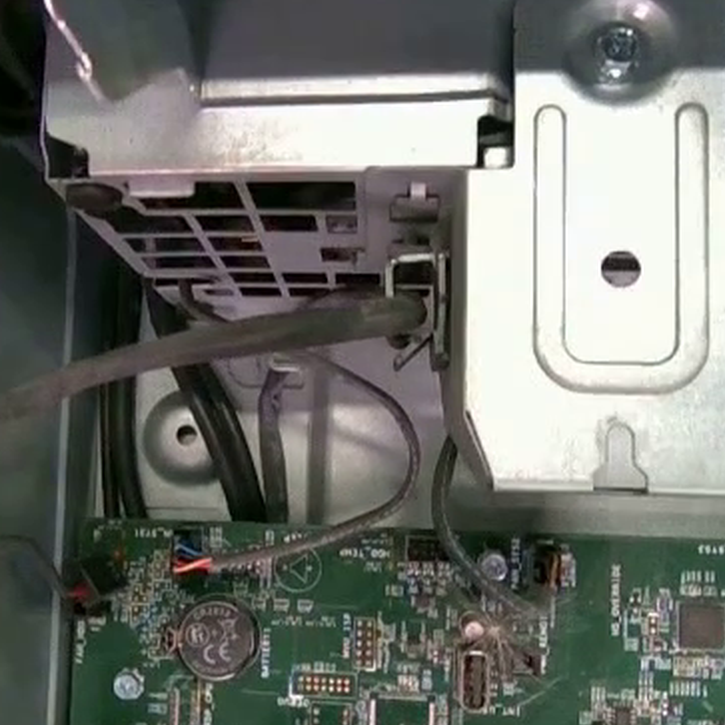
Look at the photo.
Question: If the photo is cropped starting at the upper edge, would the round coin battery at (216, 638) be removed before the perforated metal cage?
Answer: No.

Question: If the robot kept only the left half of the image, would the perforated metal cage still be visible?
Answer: Yes.

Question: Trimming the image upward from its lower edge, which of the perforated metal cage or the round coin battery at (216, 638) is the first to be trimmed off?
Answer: The round coin battery.

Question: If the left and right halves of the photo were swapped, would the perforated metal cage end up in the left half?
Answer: No.

